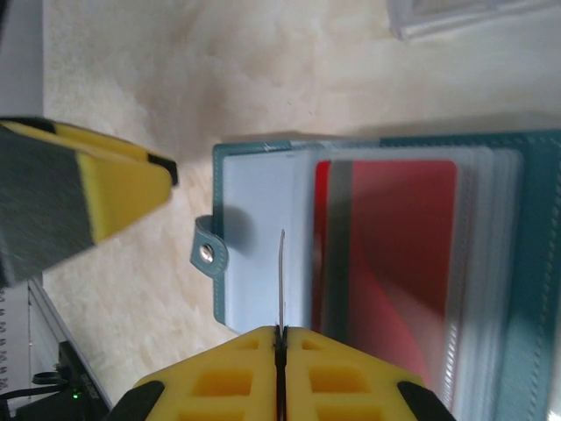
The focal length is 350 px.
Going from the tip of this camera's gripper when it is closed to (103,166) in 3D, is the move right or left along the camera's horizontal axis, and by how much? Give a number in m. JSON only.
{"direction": "left", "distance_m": 0.067}

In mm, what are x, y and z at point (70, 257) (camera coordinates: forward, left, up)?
(130, 80, -16)

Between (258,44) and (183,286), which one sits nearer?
(258,44)

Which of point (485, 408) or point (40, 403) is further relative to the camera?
point (40, 403)

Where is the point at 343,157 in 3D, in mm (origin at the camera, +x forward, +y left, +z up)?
(125, -23, 21)

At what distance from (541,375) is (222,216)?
0.147m

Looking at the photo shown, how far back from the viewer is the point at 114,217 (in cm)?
13.3

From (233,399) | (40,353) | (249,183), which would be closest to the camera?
(233,399)

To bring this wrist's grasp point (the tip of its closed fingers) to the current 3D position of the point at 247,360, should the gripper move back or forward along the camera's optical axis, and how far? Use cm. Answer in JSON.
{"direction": "back", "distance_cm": 2.2}

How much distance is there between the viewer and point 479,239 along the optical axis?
0.318ft

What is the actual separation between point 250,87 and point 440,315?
0.453ft

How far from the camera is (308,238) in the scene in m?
0.142

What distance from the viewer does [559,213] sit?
3.53 inches

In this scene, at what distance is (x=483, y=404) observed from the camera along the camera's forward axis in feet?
0.335

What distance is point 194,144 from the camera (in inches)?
8.56

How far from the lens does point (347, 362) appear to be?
0.070 m

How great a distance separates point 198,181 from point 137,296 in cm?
13.8

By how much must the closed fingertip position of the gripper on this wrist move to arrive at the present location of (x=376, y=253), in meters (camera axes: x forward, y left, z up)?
(0.023, -0.032, 0.022)

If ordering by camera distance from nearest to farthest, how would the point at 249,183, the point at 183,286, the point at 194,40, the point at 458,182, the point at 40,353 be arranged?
the point at 458,182 → the point at 249,183 → the point at 194,40 → the point at 183,286 → the point at 40,353

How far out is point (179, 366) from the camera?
6.9 cm

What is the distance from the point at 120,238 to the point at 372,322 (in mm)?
258

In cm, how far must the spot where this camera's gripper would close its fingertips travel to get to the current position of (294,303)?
5.7

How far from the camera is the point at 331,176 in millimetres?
128

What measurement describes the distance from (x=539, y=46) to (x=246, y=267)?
14.3cm

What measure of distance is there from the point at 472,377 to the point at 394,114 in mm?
90

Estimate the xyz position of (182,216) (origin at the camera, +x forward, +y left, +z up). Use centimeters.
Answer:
(23.3, 6.6, -0.1)
